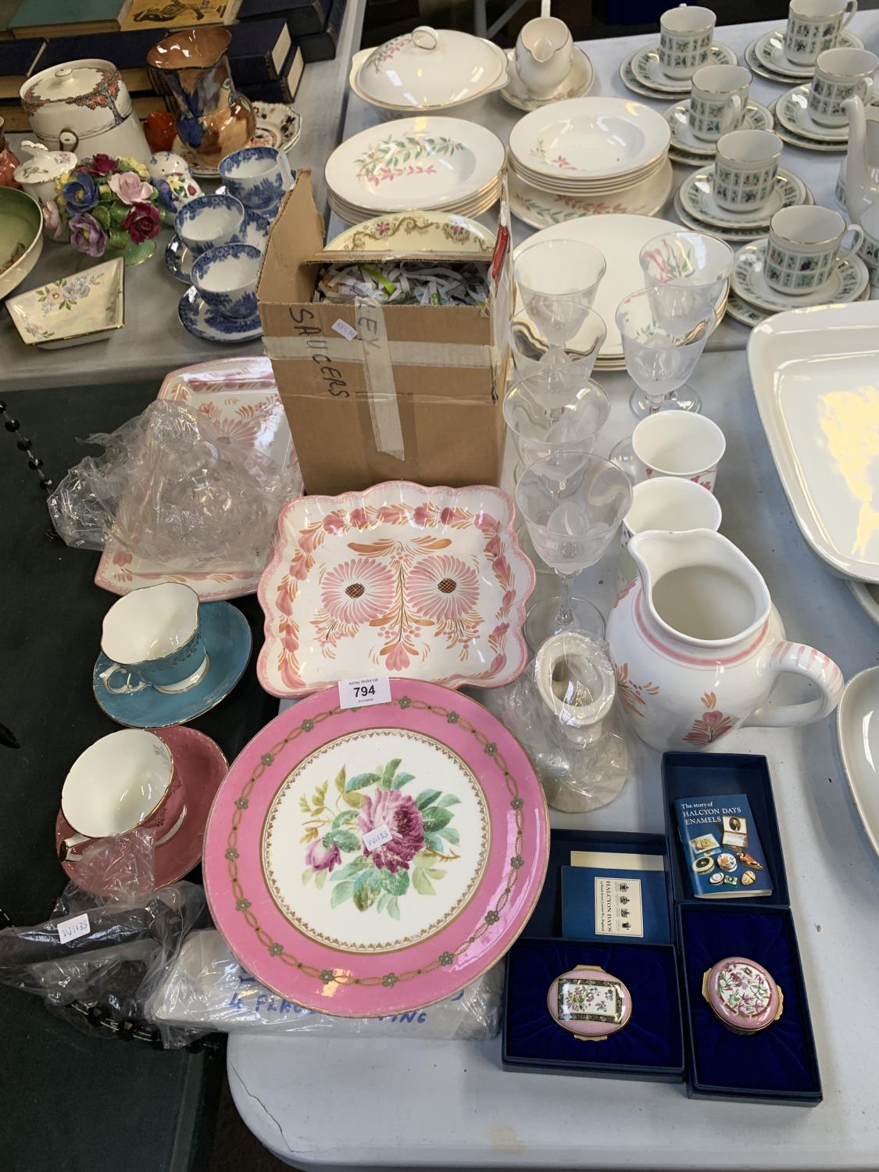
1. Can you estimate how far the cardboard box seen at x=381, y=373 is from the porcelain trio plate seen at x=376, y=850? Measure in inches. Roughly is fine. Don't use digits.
fourteen inches
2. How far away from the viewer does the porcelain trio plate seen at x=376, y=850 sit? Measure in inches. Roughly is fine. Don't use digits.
thirty inches
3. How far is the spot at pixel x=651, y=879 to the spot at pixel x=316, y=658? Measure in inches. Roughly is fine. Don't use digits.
twelve inches
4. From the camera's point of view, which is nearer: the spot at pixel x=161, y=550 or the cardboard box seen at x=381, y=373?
the cardboard box seen at x=381, y=373
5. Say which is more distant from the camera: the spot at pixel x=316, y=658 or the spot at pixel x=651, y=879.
the spot at pixel x=316, y=658
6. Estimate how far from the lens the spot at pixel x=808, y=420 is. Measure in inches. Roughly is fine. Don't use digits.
thirty-eight inches
